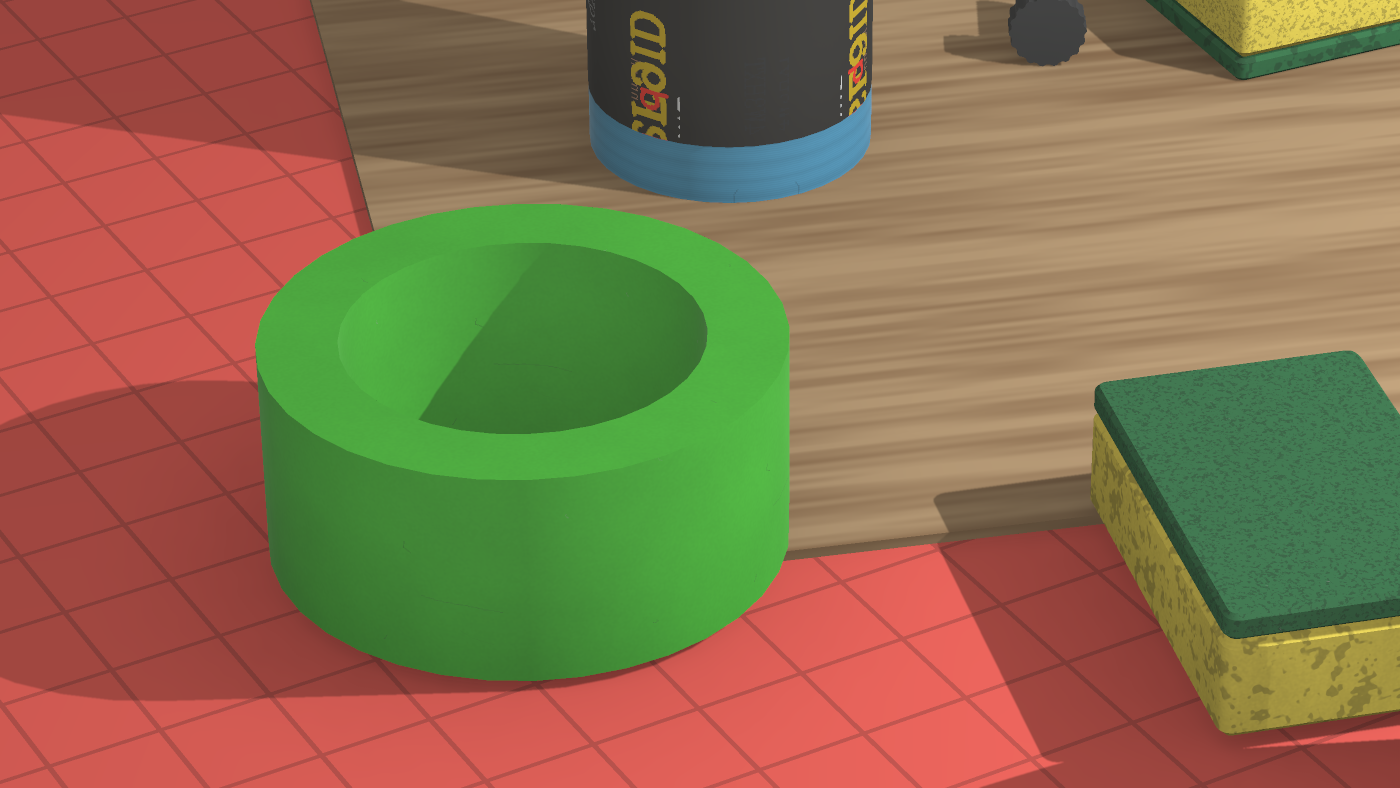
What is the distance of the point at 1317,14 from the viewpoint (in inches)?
45.58

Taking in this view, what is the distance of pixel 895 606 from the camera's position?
971 millimetres

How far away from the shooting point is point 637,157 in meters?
1.113

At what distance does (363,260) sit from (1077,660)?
173mm

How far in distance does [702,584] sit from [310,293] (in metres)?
0.106

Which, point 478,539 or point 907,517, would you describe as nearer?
point 478,539

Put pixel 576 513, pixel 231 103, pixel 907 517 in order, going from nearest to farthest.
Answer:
pixel 576 513 < pixel 907 517 < pixel 231 103

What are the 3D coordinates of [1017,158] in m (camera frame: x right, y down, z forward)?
(0.076, -0.056, 1.127)

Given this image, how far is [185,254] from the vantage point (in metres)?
1.096

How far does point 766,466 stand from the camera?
95.6cm

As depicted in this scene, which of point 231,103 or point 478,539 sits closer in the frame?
point 478,539

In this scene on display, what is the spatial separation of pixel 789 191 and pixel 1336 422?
0.188 m

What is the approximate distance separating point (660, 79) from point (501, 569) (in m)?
0.200

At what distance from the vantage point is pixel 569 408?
1020 mm

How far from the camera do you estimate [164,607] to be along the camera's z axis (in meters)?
0.973

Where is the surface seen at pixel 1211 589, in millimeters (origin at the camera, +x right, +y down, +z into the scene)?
(100, 38, 919)

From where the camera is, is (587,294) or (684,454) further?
(587,294)

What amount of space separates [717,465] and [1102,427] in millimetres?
92

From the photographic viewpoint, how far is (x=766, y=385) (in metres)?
0.949

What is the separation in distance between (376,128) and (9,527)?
0.604 ft

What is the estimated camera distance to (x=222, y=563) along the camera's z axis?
987 millimetres

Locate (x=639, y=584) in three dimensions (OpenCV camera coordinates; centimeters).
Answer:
(-1.2, 3.8, 94.0)

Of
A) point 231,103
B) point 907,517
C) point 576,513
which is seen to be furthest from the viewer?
point 231,103
